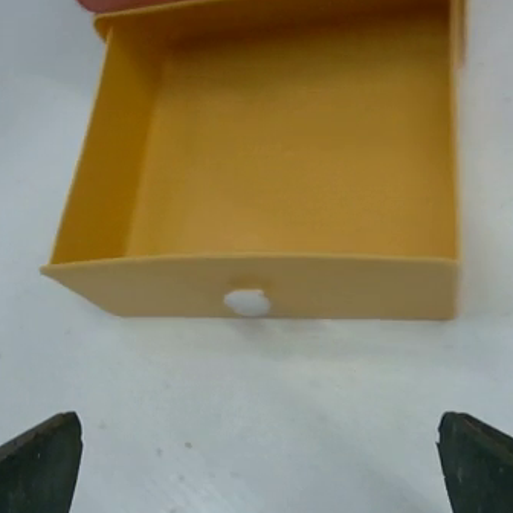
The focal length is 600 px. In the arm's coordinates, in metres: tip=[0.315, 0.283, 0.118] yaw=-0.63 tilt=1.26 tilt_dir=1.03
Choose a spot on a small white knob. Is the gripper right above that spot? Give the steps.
Small white knob: at (249, 301)
Where the gripper would land: (342, 500)
Gap right in the picture ≈ -0.032 m
Gap up in the picture ≈ 0.086 m
Picture right, in the arm's axes = (cos(yaw), sin(yaw)) = (cos(-0.63), sin(-0.63)) = (0.808, -0.589)
Picture up, in the arm's axes = (-sin(yaw), cos(yaw)) = (0.589, 0.808)
Move = gap right × picture right + gap up × picture up = -0.032 × (0.808, -0.589) + 0.086 × (0.589, 0.808) = (0.025, 0.088) m
Goal = tip + move = (0.315, 0.283) + (0.025, 0.088) = (0.340, 0.371) m
Distance to move = √(0.025² + 0.088²) = 0.091 m
Lined up (within 0.02 m)? 0.091 ≥ 0.02, so no
